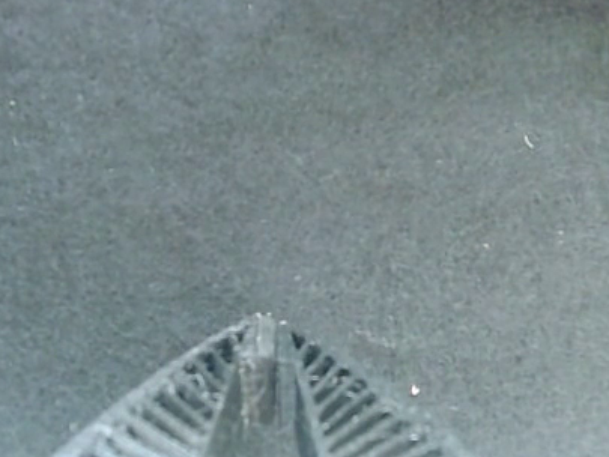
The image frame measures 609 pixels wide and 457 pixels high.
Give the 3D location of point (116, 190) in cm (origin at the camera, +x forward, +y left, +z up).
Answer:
(15.8, 4.3, 0.9)

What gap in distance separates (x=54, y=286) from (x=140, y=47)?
0.06 metres

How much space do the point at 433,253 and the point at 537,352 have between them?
3.0 centimetres

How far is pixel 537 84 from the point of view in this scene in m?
0.16

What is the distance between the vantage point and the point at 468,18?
0.16 metres

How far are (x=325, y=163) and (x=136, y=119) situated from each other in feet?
0.15

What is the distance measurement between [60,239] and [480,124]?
0.326 ft

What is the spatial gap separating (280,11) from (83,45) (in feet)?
0.16

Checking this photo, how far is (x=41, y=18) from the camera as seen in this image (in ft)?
0.54

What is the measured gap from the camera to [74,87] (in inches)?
6.33

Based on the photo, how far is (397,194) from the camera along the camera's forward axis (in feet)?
0.51

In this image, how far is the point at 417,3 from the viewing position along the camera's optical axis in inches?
6.30

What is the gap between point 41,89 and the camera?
16.1cm

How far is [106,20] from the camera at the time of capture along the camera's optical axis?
16.2cm

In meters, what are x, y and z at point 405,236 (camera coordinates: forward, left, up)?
(0.153, -0.023, -0.002)

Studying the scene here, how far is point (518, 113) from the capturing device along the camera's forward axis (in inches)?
6.13

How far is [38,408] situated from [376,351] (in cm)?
7.6

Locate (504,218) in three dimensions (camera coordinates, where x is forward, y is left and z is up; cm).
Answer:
(15.3, -4.4, 0.2)
